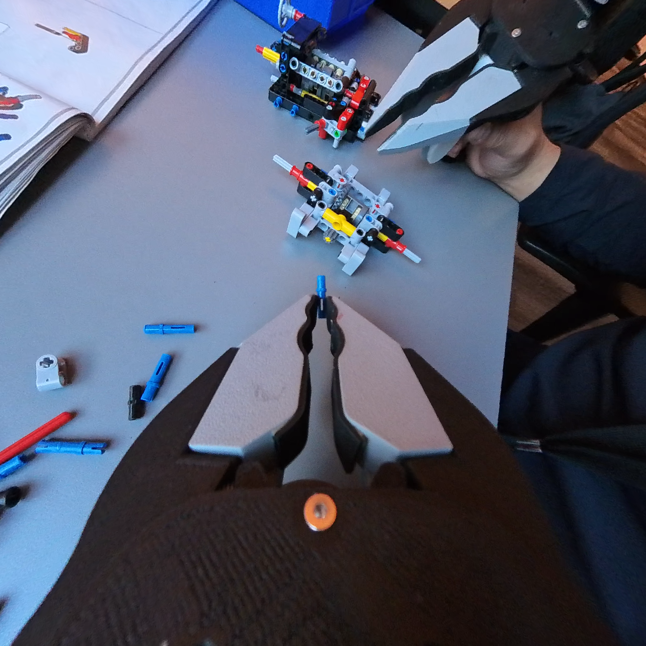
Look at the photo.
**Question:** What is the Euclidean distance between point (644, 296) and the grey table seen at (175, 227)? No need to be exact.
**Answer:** 54 cm

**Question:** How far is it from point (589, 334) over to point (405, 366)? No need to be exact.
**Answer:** 27 cm

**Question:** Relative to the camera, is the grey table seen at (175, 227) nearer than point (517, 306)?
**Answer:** Yep

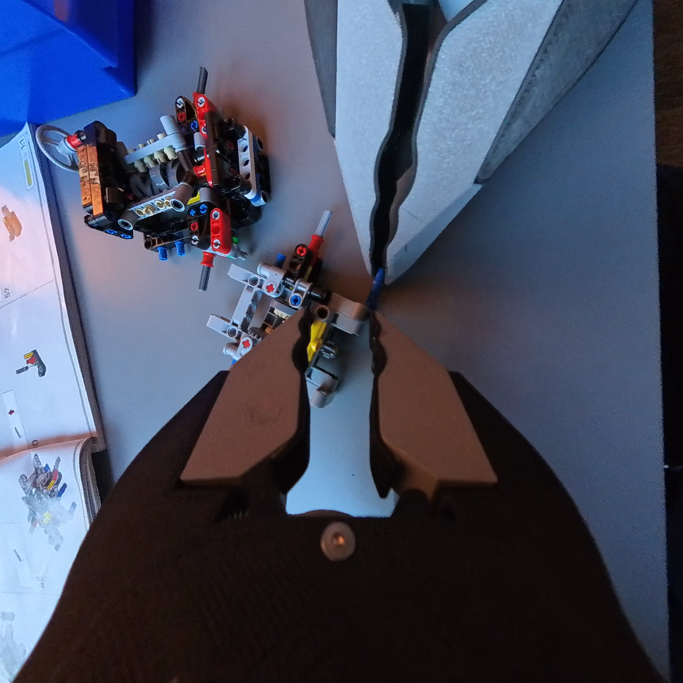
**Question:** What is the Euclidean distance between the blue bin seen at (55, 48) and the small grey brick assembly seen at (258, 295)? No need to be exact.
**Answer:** 19 cm

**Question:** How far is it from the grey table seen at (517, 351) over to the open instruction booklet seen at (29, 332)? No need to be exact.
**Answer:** 35 cm

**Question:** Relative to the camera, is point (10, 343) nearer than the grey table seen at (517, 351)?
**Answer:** Nope

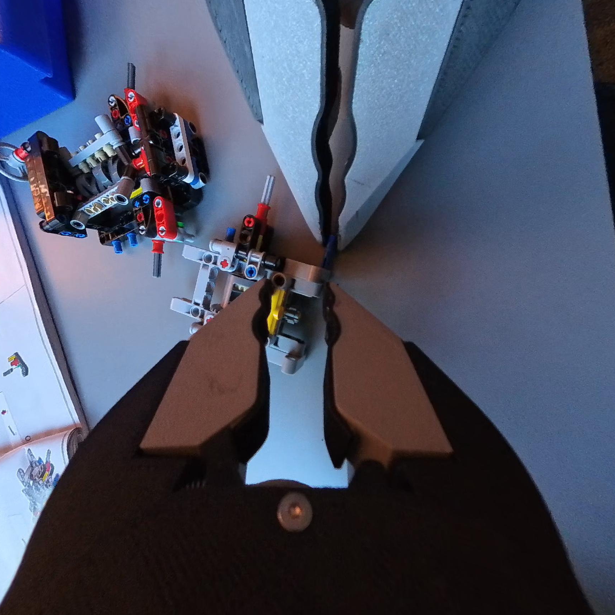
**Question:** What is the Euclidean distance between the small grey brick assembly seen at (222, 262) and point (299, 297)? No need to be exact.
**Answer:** 5 cm

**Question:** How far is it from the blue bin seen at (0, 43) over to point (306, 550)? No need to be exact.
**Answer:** 28 cm

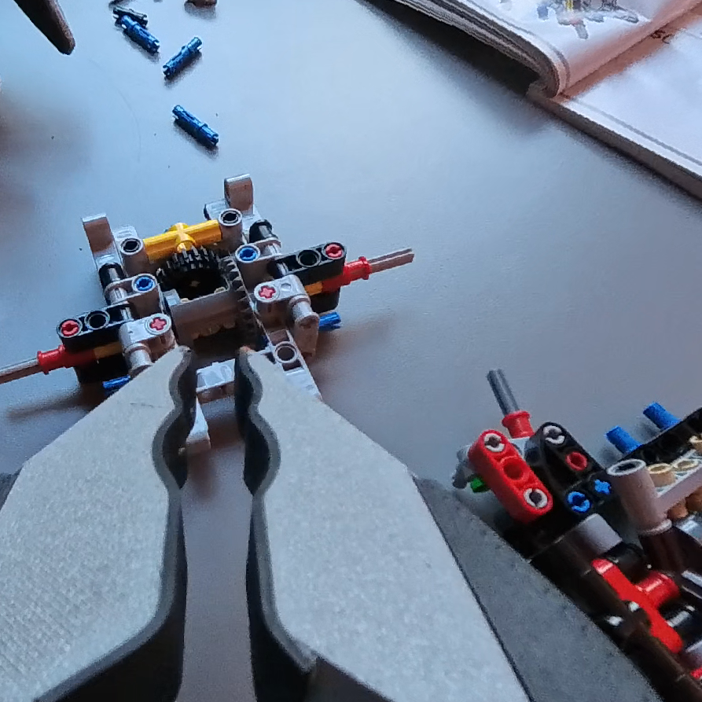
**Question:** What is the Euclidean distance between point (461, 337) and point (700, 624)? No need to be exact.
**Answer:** 10 cm

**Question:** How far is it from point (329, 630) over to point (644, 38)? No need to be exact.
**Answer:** 32 cm

